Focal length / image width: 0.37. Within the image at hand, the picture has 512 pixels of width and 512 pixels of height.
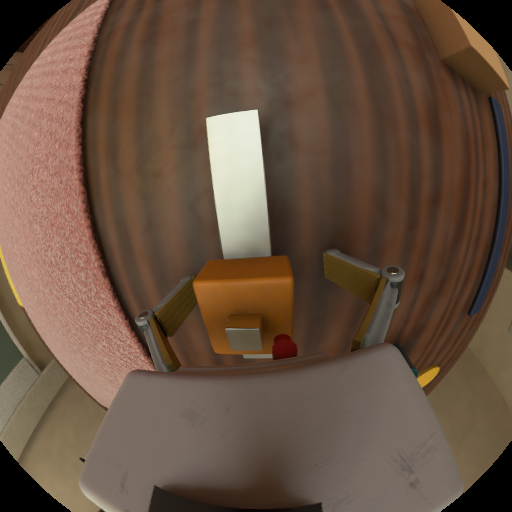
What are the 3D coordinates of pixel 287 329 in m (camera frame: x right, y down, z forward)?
(0.020, 0.048, 0.116)

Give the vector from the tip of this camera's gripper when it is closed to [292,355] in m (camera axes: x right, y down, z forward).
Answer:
(0.008, 0.022, -0.109)

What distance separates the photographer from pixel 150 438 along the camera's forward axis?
27 millimetres

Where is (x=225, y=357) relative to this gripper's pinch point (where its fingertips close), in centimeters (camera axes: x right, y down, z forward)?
(-4.4, 11.4, 4.5)

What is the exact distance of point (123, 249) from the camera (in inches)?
6.60

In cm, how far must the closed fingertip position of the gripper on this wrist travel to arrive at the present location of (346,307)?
9.6

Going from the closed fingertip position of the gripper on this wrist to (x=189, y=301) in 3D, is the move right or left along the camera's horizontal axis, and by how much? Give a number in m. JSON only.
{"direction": "left", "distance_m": 0.063}

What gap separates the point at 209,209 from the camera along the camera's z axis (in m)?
0.148

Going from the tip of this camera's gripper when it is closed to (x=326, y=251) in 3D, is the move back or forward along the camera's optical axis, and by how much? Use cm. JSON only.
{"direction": "back", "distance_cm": 2.3}

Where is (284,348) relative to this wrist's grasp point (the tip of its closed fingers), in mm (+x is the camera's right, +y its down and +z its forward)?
(6, 20, -105)

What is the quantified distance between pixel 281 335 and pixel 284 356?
36 mm

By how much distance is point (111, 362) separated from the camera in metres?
0.248

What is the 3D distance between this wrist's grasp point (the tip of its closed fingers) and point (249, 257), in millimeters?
38

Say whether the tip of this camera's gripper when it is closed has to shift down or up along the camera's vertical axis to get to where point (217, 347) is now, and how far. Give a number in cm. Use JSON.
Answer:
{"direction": "down", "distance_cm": 5.3}

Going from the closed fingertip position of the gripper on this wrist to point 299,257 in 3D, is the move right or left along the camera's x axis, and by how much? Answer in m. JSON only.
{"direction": "right", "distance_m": 0.032}

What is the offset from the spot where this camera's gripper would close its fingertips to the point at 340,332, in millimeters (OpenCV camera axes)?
(91, 72, 18)

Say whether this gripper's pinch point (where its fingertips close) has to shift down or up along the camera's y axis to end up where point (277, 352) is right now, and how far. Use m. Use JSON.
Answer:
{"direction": "down", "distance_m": 0.021}

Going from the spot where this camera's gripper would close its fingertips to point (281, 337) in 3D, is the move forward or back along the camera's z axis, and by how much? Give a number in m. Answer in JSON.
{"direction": "back", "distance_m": 0.075}
